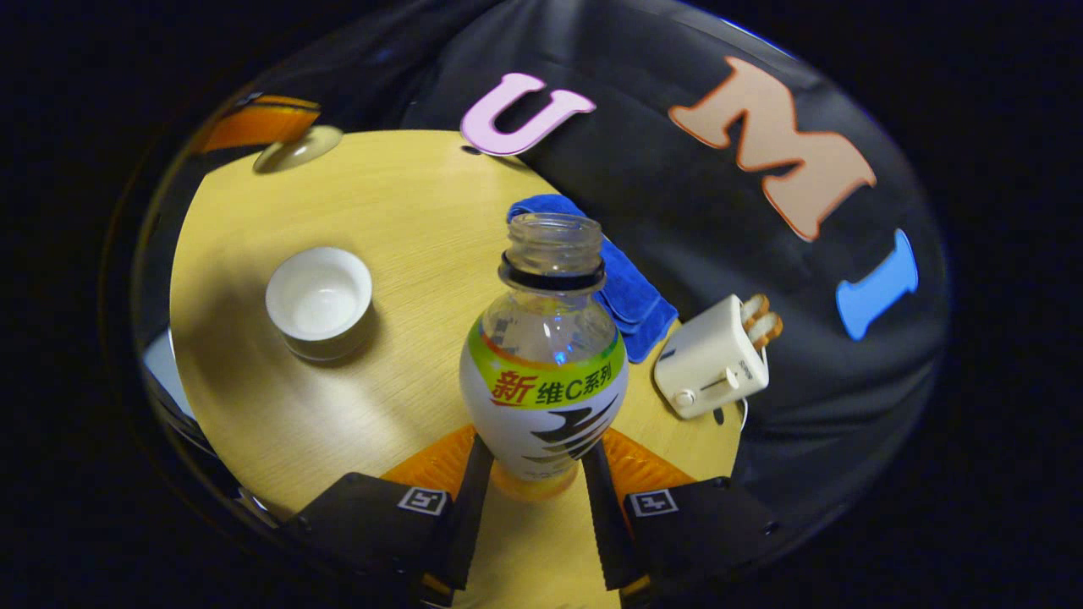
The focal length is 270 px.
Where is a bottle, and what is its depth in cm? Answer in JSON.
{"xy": [543, 362], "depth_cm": 7.7}
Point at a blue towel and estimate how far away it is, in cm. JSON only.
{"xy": [640, 311], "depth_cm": 44.1}
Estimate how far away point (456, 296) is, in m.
0.29
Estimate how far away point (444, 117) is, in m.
0.59
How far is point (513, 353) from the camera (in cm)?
7.9
